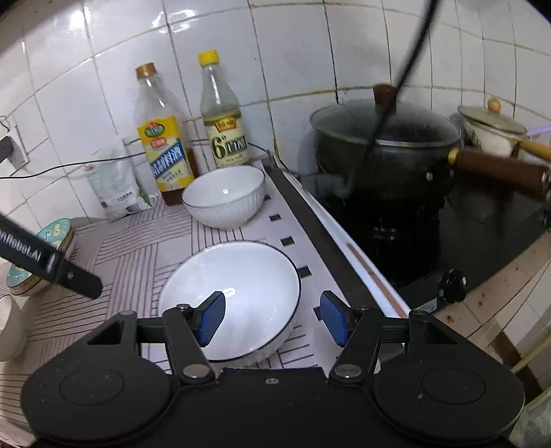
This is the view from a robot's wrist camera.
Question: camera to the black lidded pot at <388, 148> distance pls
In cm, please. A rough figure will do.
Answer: About 29 cm.

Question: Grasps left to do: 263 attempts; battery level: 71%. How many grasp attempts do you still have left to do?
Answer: I have 263 grasp attempts left to do.

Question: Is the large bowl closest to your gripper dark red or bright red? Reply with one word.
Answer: White

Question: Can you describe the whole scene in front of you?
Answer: I'm looking at a kitchen counter with bowls on it and two bottles standing near a tiled wall. To the right is a dark stove with cookware on it. My black gripper shows along the bottom of the view.

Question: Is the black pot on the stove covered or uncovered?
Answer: The black pot is covered with a lid.

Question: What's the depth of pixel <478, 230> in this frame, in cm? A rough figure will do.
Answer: About 34 cm.

